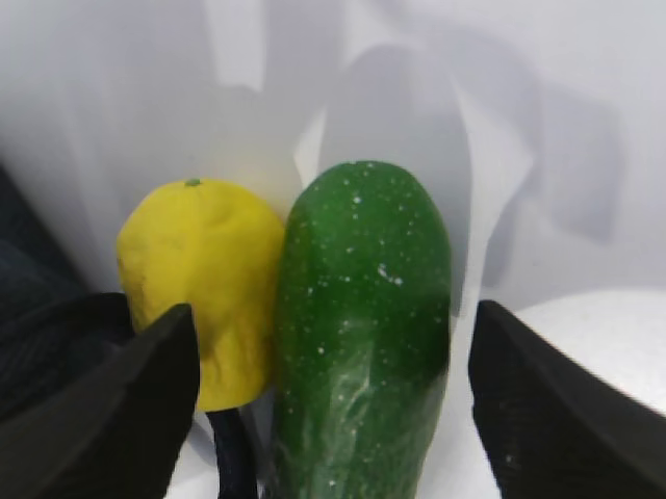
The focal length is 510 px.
Shove the lemon located at (200, 244) toward the cucumber located at (364, 285): does it go right or left in this picture?
right

To close the gap between the cucumber located at (364, 285) and the lemon located at (200, 244) by moving only the cucumber located at (364, 285), which way should the arm slide it in the image, right or left?
left

